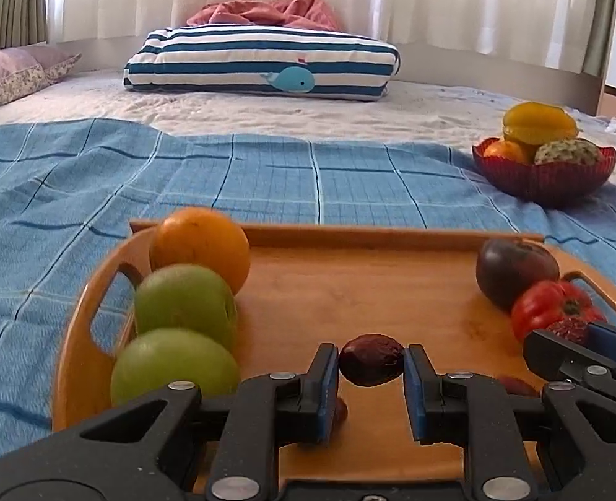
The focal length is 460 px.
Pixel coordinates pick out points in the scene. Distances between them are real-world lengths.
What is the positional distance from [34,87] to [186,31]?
1.801 feet

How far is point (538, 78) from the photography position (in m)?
1.60

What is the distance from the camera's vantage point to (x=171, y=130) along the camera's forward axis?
2.503 feet

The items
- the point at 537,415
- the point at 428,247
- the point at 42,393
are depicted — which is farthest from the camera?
the point at 428,247

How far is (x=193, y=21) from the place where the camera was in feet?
4.34

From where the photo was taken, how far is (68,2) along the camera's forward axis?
4.651 ft

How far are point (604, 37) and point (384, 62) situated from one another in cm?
110.3

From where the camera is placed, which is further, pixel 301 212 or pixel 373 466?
pixel 301 212

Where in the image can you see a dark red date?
(371, 359)

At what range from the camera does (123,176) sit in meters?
0.52

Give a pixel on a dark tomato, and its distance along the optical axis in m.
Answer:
[516, 265], 0.299 m

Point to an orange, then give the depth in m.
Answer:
(200, 246), 0.267 m

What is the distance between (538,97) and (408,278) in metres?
1.66

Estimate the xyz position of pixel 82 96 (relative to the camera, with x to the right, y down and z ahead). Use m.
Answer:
(-0.630, -0.410, 1.109)

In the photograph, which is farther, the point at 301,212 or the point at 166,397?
the point at 301,212

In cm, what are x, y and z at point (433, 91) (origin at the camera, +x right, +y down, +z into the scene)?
(40.1, -52.6, 141.9)

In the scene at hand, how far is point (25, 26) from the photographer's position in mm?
1315

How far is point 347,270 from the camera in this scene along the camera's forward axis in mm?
358

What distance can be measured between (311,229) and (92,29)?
5.269 feet

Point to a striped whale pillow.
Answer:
(265,64)

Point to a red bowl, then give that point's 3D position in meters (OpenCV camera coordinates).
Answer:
(543, 172), at (0.299, -0.101, 0.530)

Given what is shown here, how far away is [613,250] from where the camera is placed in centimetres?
41.9

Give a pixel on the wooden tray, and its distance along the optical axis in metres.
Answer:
(364, 280), 0.345 metres
